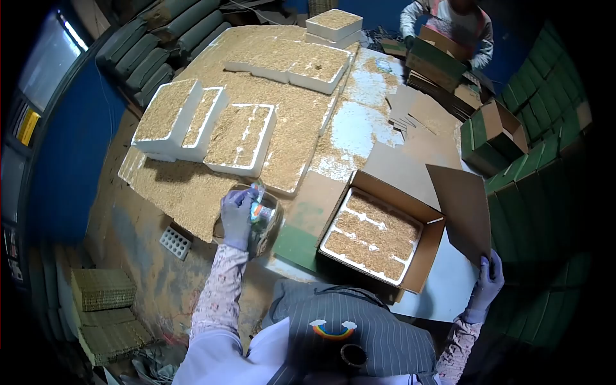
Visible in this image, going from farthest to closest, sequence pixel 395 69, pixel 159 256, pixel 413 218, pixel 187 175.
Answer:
pixel 159 256 → pixel 395 69 → pixel 187 175 → pixel 413 218

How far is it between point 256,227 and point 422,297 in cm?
62.0

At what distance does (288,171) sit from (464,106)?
875 millimetres

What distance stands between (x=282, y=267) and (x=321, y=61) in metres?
0.775

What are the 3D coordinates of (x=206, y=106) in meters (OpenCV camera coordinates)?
(-0.301, -0.268, 0.546)

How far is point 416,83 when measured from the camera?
2.264 feet

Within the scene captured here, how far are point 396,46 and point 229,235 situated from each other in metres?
2.042

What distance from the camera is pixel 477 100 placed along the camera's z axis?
1.951ft

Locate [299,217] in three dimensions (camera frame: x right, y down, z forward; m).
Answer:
(-0.001, 0.081, 0.573)

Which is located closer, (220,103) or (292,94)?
(220,103)

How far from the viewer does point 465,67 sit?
1.699ft

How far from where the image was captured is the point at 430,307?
492 millimetres

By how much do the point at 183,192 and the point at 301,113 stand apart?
0.512 meters

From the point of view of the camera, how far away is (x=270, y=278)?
139.6cm

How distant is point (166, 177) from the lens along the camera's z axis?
0.645 meters

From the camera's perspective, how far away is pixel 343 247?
0.464m

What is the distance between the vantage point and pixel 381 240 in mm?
459

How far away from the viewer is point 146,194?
2.065 ft

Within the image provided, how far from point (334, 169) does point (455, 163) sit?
1.716 feet

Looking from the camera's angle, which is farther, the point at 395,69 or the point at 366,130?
the point at 395,69

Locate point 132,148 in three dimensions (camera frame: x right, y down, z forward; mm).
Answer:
(-851, -209, 720)

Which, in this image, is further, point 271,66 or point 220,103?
point 271,66

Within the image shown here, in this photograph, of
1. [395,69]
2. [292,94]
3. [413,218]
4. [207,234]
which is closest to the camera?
[413,218]
